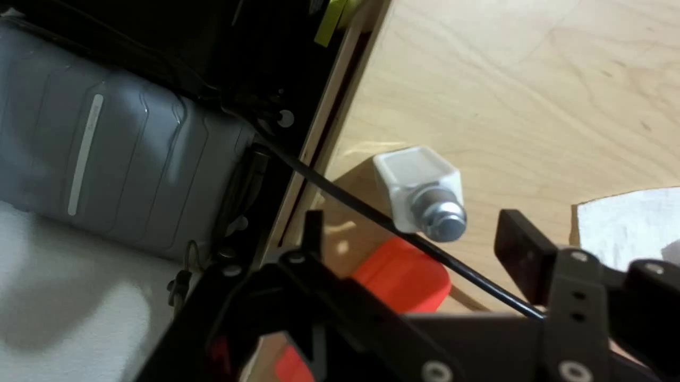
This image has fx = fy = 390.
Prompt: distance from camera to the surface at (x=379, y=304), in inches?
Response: 3.6 inches

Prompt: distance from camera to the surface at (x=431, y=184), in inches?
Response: 6.3 inches

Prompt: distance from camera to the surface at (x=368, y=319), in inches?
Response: 3.4 inches

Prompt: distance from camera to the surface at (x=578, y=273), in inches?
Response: 4.4 inches

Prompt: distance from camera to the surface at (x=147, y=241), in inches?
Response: 31.7 inches

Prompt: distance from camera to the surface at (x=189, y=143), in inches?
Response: 29.7 inches

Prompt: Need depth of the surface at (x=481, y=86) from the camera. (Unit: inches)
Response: 8.1 inches

